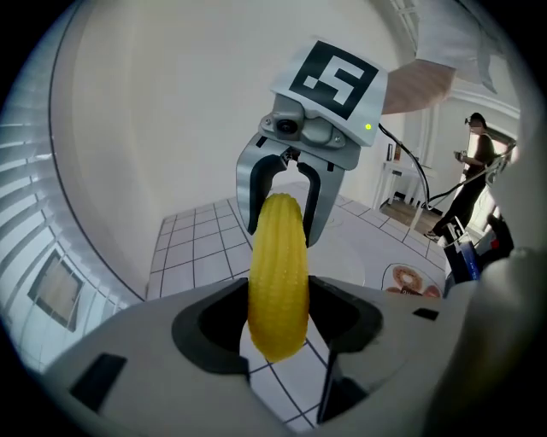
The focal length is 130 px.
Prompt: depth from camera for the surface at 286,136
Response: It's 10.7 cm away.

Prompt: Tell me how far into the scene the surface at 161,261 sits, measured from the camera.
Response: The surface at 161,261 sits about 21.5 cm away.

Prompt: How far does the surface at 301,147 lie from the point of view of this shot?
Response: That's 11.3 cm.

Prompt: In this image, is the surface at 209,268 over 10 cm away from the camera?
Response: Yes.

